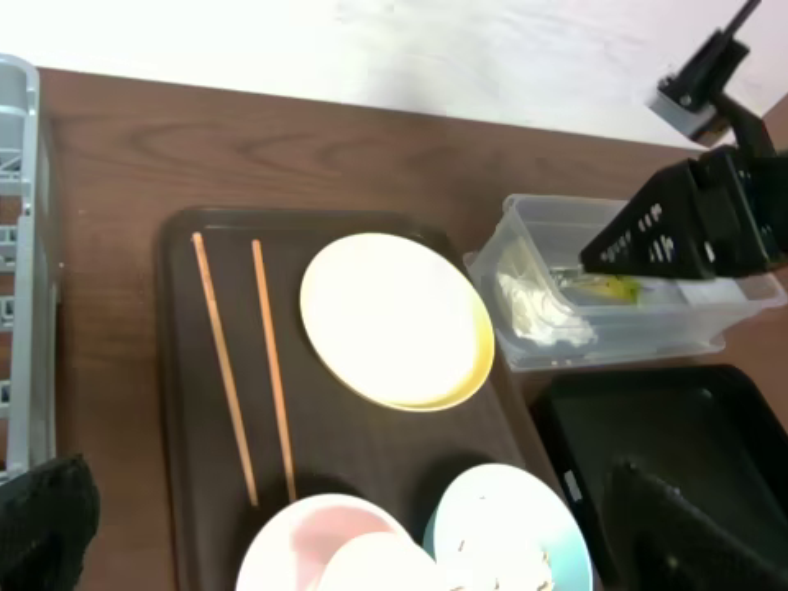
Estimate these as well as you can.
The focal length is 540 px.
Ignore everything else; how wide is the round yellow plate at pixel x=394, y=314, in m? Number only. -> 0.182
